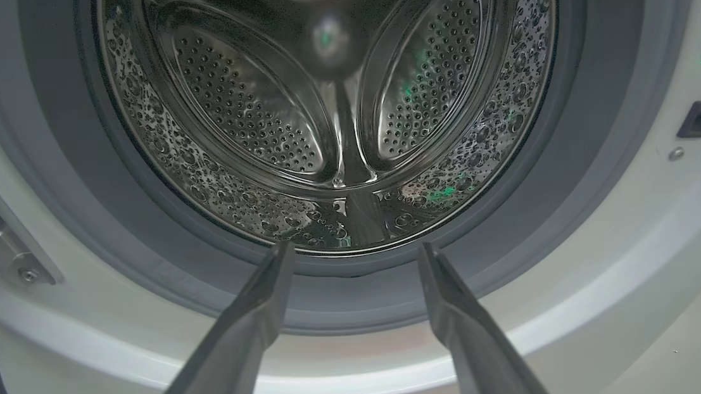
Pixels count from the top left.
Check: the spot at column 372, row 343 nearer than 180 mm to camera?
No
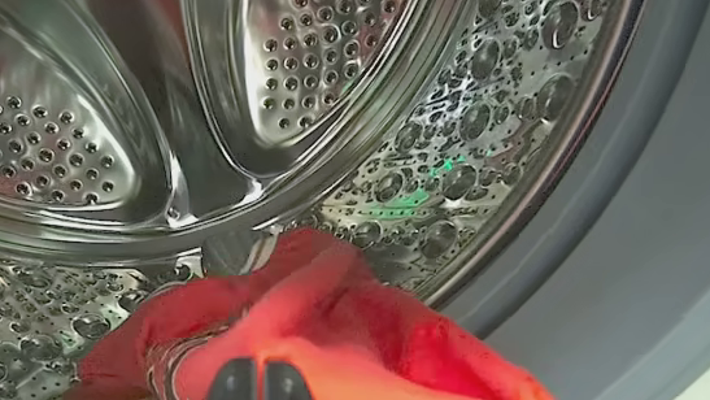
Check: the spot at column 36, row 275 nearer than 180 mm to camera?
No
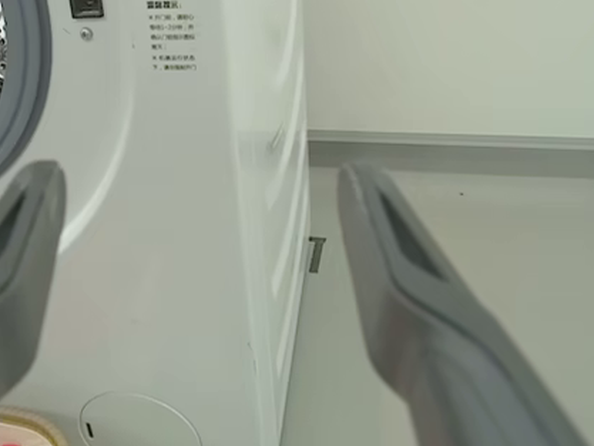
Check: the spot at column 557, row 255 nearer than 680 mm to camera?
No
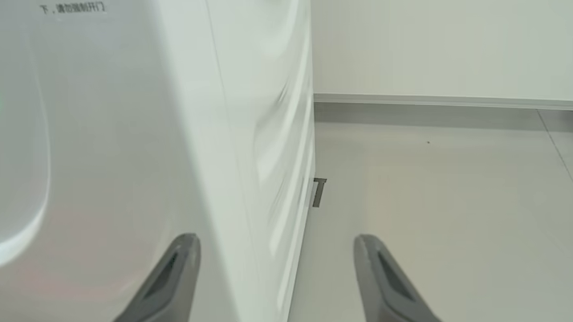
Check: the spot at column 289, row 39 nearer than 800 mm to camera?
Yes
